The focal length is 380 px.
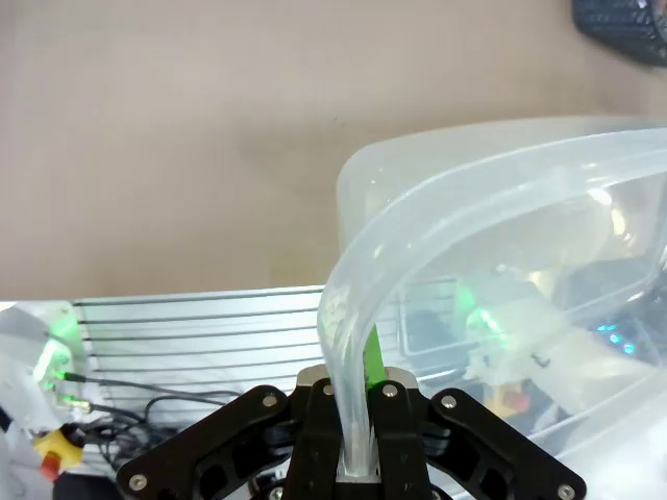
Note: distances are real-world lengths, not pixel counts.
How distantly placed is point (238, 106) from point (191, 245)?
127mm

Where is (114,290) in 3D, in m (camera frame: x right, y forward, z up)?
(-0.207, 0.315, -0.033)

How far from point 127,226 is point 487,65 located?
0.37 meters

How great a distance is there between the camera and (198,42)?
0.840ft

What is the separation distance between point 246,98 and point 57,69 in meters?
0.17

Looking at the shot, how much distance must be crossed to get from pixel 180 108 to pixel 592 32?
443 millimetres

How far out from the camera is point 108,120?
0.854ft

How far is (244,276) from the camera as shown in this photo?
0.34m

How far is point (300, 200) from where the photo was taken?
32.9 centimetres

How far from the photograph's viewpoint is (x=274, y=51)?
0.27 metres

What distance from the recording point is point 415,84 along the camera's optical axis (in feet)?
1.02

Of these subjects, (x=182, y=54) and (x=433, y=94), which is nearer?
(x=182, y=54)

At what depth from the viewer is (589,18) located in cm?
28.1

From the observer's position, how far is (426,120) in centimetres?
32.8

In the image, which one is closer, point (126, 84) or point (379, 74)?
point (126, 84)

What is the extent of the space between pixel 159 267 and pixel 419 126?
270 mm

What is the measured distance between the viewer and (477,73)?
320 mm

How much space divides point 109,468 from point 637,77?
1.07 meters

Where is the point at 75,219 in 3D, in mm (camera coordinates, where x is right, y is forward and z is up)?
(-230, 281, 32)

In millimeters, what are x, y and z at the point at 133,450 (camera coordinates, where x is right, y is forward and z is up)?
(-342, 524, -334)

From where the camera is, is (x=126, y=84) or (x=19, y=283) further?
(x=19, y=283)
